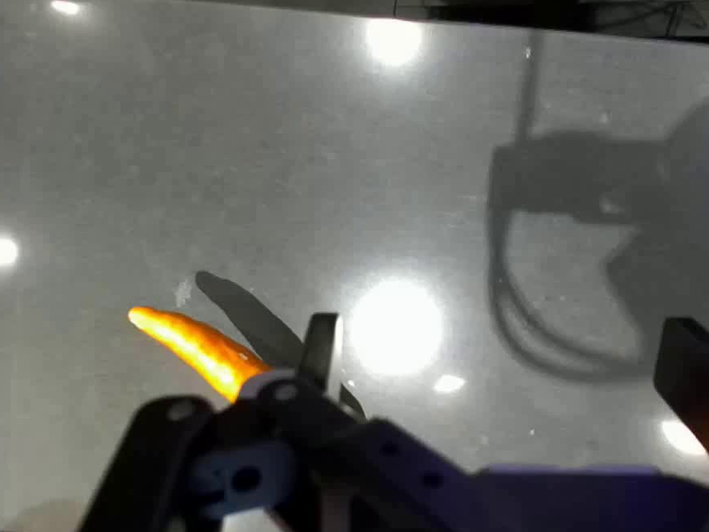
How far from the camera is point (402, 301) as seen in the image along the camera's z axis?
34.0 cm

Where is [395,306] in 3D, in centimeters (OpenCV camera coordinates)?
(2.4, 2.3, 34.1)

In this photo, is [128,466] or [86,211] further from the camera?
[86,211]

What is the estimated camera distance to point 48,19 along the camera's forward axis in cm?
38.5

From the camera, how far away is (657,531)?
0.263 ft

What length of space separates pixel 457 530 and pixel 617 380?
27.3 cm

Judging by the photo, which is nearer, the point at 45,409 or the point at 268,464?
the point at 268,464

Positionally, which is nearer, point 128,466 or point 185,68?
point 128,466

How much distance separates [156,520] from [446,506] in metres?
0.040

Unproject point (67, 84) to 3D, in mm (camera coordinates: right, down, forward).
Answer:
(-179, -113, 387)

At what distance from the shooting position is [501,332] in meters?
0.326

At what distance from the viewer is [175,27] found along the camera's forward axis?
362 mm

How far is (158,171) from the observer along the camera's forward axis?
1.231 feet

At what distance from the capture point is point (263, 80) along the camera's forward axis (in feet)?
1.149

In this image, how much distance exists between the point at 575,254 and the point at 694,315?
68mm

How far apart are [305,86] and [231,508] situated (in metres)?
0.273

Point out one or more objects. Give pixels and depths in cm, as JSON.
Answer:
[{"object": "carrot", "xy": [194, 344], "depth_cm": 32.2}]

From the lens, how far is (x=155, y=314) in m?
0.327
